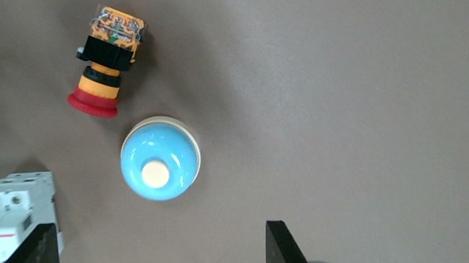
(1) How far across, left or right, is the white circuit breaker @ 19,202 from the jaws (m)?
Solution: 0.111 m to the left
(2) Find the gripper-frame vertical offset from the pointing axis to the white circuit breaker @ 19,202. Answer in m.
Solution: 0.028 m down
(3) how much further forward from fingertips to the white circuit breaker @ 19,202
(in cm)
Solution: 9.6 cm
